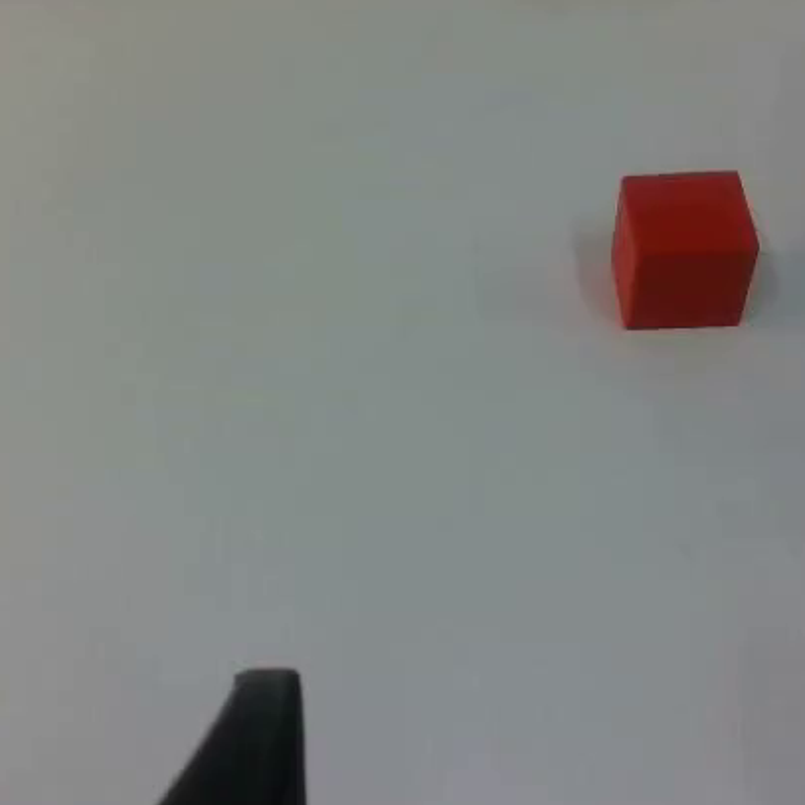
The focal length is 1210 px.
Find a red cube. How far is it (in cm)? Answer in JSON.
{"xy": [685, 246], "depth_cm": 50.0}
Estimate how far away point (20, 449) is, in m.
0.515
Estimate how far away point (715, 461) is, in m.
0.487
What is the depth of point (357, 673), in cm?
43.5
